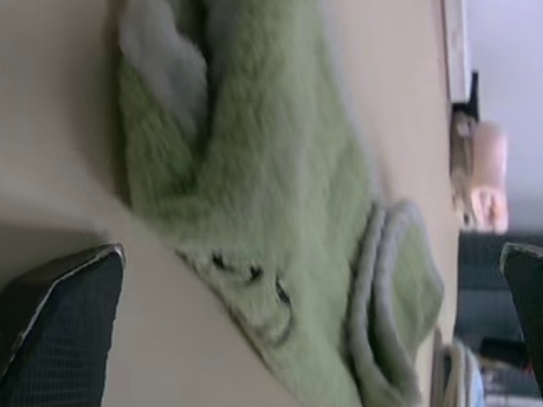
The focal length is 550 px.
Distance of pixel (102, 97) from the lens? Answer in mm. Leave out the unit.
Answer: 92
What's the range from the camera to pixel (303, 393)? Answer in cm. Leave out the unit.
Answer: 18.1
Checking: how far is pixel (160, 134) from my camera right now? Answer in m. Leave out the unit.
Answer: 0.093
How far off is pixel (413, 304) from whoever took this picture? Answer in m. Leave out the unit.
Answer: 0.293
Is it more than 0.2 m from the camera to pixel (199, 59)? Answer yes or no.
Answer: no
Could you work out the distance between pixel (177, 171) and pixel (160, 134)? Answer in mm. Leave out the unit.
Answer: 7
